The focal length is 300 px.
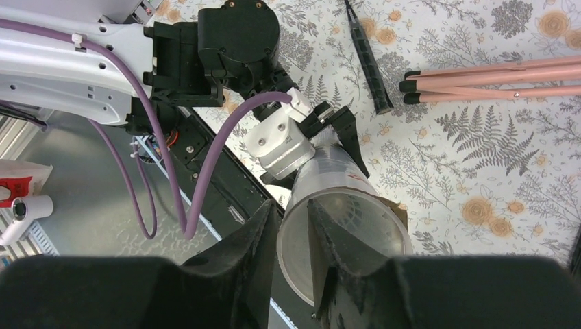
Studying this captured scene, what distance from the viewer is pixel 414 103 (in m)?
0.490

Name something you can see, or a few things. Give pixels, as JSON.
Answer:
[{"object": "white tube", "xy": [338, 175]}]

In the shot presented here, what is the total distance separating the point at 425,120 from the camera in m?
0.500

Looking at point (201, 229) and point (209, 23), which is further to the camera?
point (201, 229)

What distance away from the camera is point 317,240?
0.110m

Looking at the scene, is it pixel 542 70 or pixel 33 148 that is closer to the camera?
pixel 542 70

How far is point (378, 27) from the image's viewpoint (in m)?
0.524

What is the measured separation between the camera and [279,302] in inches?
21.65

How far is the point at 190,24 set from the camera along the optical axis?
11.74 inches

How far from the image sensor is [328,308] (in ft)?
0.257

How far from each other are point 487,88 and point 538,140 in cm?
11.1

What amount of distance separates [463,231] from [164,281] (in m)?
0.540

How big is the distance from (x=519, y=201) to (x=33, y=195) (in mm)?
991

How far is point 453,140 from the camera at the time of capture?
489mm

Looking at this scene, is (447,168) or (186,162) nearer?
(447,168)

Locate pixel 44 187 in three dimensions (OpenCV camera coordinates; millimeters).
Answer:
(-598, 47, 703)

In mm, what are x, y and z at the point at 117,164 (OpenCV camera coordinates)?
(-390, -8, 653)

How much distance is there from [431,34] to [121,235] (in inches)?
28.79
